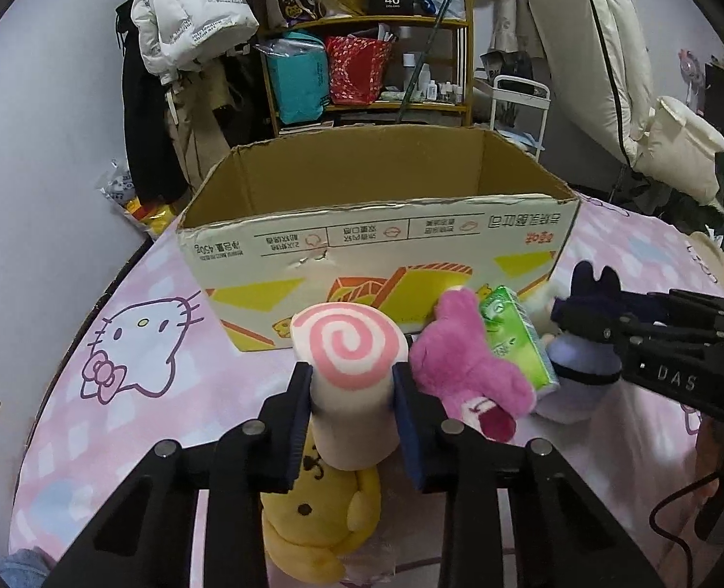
How far would I have to move to get from the spot at (x=115, y=372) to the spot at (x=516, y=461) in a straight line (centimetres)? Format: JSON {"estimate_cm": 31.6}
Is distance camera to the spot at (x=350, y=102) smaller than 60 centimetres? Format: JSON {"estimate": false}
Can you see whether the spot at (x=115, y=372) or the spot at (x=380, y=109) is farther from the camera? Format: JSON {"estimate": "spot at (x=380, y=109)"}
Not the pixel distance, the real one: how far is the spot at (x=350, y=102) from the spot at (x=380, y=109) (centimetres)? Format: JSON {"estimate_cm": 11.2}
Give me the depth of the spot at (x=516, y=461). [centimetres] Format: JSON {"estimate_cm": 6.5}
Range to the spot at (x=424, y=213) (centimetres)? Format: JSON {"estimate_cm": 13.9}
Based on this photo, what's the distance between the spot at (x=123, y=445) and the spot at (x=424, y=213) (centimetres)? Format: JSON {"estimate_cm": 26.9}
